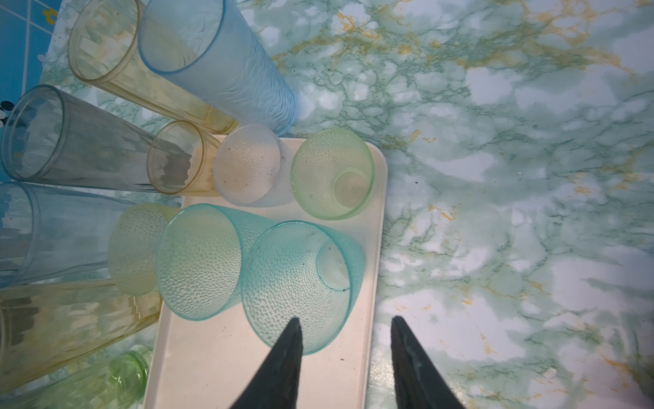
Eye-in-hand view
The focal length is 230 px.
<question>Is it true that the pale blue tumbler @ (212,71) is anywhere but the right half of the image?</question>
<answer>yes</answer>
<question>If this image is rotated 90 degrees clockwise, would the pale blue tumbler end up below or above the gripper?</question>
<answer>above</answer>
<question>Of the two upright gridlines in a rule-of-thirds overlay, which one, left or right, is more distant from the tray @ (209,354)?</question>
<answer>right</answer>
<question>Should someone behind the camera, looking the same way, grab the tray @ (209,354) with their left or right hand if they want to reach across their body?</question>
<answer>right</answer>
